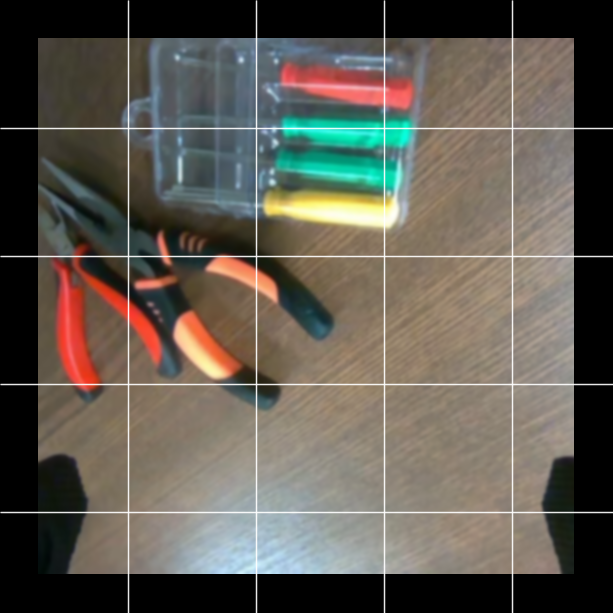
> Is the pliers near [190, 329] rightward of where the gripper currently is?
no
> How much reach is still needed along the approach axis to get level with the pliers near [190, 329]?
approx. 13.8 centimeters
